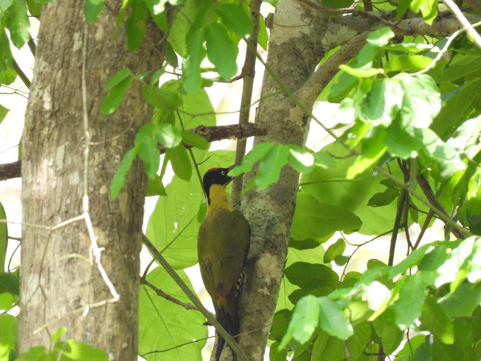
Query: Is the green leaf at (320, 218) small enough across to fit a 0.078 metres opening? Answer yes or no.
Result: yes
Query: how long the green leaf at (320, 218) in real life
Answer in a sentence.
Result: My estimate is 0.11 metres.
